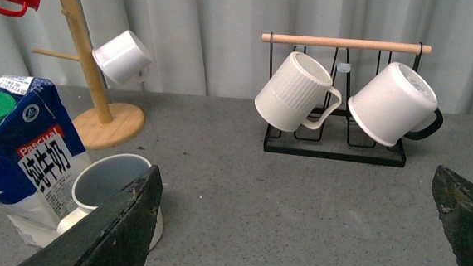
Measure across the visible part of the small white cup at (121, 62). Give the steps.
Actual size: about 7.3 cm
Endpoints: (104, 73), (145, 49)
Size in the image = sqrt((145 - 104)^2 + (73 - 49)^2) = 48 px
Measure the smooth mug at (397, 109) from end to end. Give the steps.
Actual size: about 10.9 cm
Endpoints: (369, 135), (427, 84)
Size in the image = sqrt((427 - 369)^2 + (135 - 84)^2) = 77 px
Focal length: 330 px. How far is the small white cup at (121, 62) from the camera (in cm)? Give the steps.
Distance = focal length * actual size / size in the image = 330 * 7.3 / 48 = 50.2 cm
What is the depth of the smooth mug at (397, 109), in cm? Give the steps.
Distance = focal length * actual size / size in the image = 330 * 10.9 / 77 = 46.7 cm
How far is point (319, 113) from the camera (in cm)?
55.4
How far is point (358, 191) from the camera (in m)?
0.470
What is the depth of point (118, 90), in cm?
71.9
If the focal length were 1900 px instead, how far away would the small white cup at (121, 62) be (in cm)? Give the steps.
Distance = focal length * actual size / size in the image = 1900 * 7.3 / 48 = 289.0 cm
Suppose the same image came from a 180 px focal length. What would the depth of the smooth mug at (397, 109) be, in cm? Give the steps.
Distance = focal length * actual size / size in the image = 180 * 10.9 / 77 = 25.5 cm
